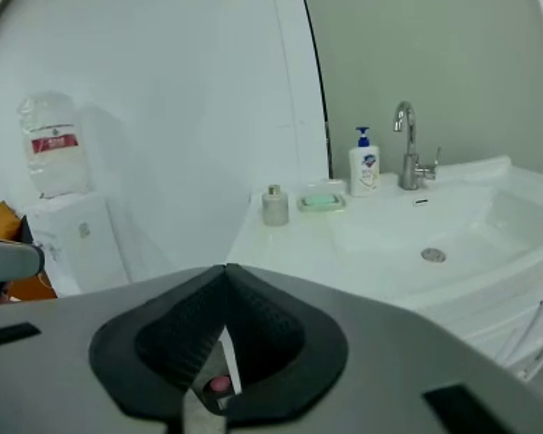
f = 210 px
Please tell me the depth of the faucet as seen from the camera. Use a full sentence.
The estimated depth of the faucet from the camera is 59.7 cm.
If I drew a straight line from the spot at (93, 178) to the spot at (363, 147), how long would it be? Use a full sentence.
Going straight from the spot at (93, 178) to the spot at (363, 147) covers 118.8 cm.
Is there a pump bottle in this image? True or false?
True
